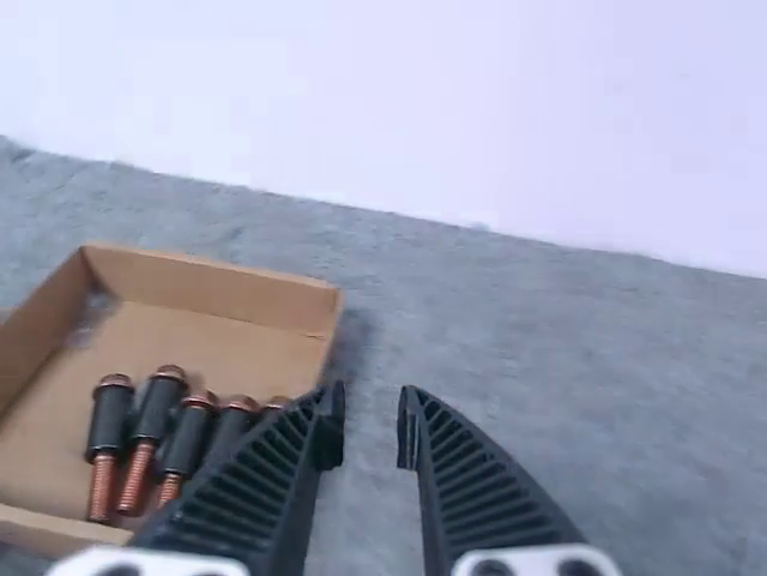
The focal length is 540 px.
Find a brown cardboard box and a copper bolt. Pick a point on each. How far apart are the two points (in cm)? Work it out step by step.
Brown cardboard box: pixel (248, 330), depth ~ 32.0 cm
Copper bolt: pixel (128, 503), depth ~ 23.4 cm
Gap in the image plane ~ 7.4 cm
Depth gap = 32.0 - 23.4 = 8.6 cm
Distance = sqrt(gap in the image plane**2 + depth gap**2) = sqrt(7.4**2 + 8.6**2) = 11.3 cm
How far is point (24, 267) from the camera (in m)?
0.352
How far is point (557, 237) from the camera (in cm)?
41.2
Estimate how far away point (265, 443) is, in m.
0.096
